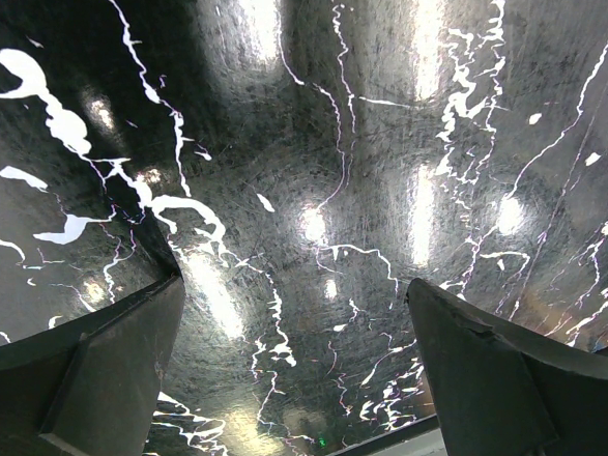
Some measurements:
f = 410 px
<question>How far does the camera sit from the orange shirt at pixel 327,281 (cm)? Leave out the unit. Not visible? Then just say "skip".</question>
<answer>skip</answer>
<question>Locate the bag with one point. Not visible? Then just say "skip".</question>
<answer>skip</answer>
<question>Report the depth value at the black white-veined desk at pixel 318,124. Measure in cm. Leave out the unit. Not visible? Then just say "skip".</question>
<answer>12.2</answer>
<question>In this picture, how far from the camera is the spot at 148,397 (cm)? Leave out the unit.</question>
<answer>12.0</answer>
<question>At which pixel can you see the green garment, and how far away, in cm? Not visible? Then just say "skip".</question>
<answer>skip</answer>
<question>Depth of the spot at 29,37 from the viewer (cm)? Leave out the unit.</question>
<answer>8.6</answer>
